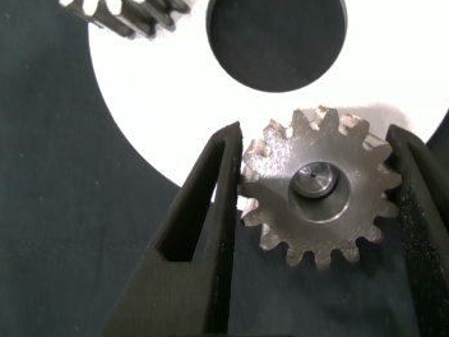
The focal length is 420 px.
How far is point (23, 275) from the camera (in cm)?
16.2
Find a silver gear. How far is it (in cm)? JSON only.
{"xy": [319, 179], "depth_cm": 12.0}
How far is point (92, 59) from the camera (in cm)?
15.1
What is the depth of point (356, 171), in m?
0.11
